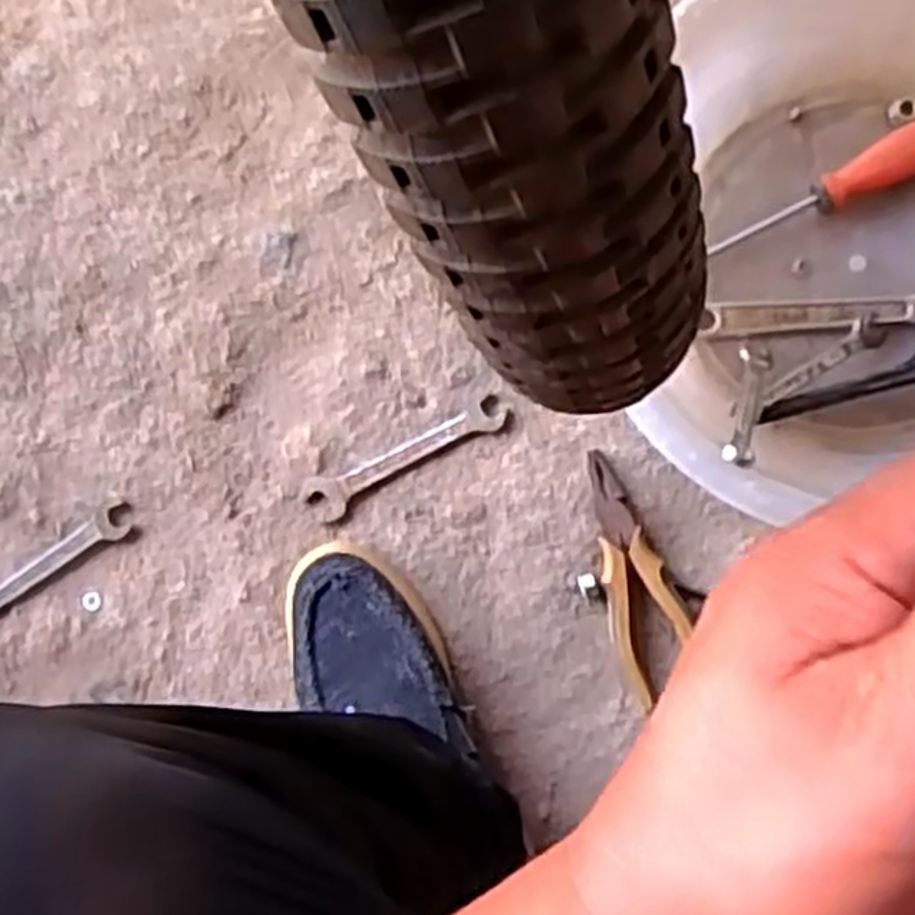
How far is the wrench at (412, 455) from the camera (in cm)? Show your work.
Opposite edges: (310, 507), (511, 407)
Physical size across the line of sight ≈ 15.4 cm
Size in pixels = √((511 - 310)² + (507 - 407)²) = 225 px
Focal length ≈ 1060 px
Depth = focal length · physical size / size in pixels = 1060 · 15.4 / 225 = 72.6 cm
